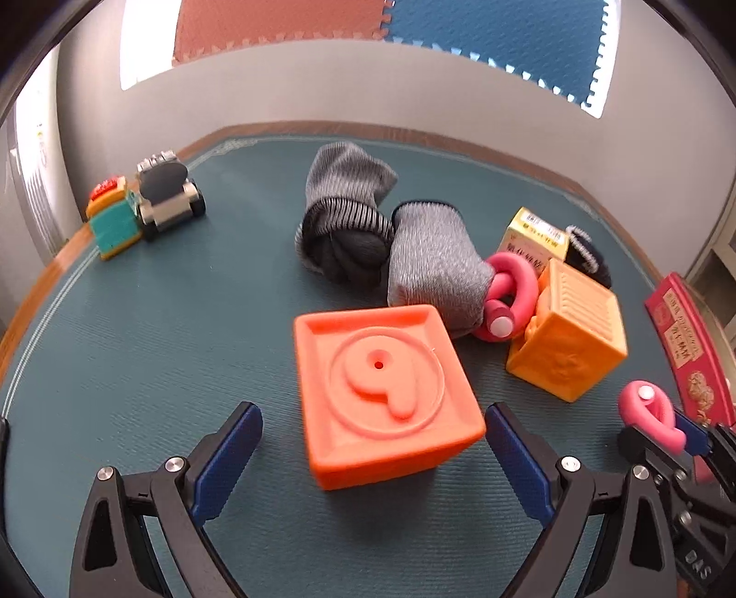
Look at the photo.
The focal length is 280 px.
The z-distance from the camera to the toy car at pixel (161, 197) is 0.177 m.
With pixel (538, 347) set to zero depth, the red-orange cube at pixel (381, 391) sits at -0.048 m.
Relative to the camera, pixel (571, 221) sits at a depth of 0.334 m.
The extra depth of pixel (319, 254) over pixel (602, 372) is 0.051 m.
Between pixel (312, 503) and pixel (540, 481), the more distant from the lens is pixel (312, 503).
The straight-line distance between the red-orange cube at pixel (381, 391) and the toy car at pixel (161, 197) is 0.245 m.
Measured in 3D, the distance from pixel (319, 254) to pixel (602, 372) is 0.178 m.
